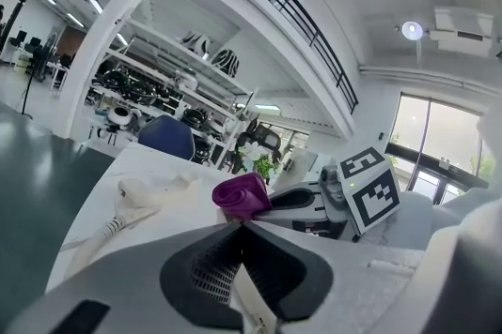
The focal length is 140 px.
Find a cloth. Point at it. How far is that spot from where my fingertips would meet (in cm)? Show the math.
Where the fingertips would meet: pixel (251, 214), depth ≈ 11.0 cm
Cloth: pixel (242, 196), depth ≈ 18.8 cm
Forward = object depth - fingertip depth = 18.8 - 11.0 = 7.8 cm
Right of the fingertips ≈ -0.7 cm
Down from the fingertips ≈ 1.1 cm
Distance = sqrt(forward^2 + right^2 + down^2) = sqrt(7.8^2 + (-0.7)^2 + 1.1^2) = 7.9 cm
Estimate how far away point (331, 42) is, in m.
2.50
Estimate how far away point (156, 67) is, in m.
5.34
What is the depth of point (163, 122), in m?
1.01
